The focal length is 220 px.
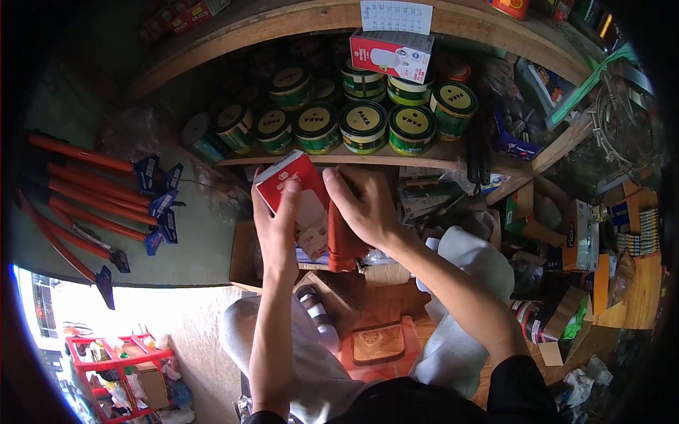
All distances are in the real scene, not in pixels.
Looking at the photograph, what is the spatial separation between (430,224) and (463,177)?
0.283 metres

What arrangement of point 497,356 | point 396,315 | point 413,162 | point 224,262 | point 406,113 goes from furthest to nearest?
1. point 396,315
2. point 224,262
3. point 413,162
4. point 406,113
5. point 497,356

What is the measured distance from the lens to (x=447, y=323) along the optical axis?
1.071ft

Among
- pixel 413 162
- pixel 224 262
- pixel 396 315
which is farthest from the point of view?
pixel 396 315

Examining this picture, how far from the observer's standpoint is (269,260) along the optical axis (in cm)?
25.5

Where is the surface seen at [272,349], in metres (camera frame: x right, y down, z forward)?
(-0.098, 0.184, 0.248)

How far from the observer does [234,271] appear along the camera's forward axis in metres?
0.798

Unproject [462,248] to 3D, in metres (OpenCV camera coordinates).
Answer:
(0.270, 0.073, 0.437)

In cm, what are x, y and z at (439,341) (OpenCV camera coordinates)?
(18.6, 24.4, 34.3)

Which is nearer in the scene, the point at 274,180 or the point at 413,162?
the point at 274,180

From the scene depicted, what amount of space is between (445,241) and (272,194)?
1.545ft

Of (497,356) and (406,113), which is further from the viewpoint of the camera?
(406,113)

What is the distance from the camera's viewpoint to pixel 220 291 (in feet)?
3.469

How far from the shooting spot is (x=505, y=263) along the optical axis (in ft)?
0.951

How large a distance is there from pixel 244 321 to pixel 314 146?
0.372 meters

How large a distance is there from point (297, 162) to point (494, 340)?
0.355 metres

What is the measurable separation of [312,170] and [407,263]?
0.161m

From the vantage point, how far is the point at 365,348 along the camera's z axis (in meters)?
0.875

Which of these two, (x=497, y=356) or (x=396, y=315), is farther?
(x=396, y=315)

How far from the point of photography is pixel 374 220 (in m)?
0.245

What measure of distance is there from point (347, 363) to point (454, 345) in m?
0.360

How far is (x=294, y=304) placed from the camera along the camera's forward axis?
0.536 metres

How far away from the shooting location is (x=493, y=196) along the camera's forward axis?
25.75 inches
